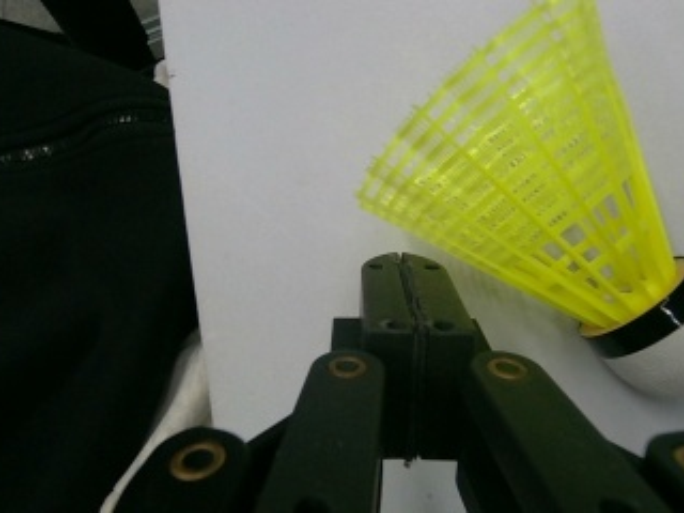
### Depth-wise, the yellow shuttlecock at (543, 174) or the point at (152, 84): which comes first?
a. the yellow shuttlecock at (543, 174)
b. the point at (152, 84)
a.

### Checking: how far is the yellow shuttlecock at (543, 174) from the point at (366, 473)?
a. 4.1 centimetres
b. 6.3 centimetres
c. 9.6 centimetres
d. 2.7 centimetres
b.

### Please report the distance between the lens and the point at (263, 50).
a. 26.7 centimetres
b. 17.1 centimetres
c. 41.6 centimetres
b.

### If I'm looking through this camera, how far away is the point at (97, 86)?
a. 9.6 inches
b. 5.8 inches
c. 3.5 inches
a.

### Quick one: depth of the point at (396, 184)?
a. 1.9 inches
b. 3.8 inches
b.

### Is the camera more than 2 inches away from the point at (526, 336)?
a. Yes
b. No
a.

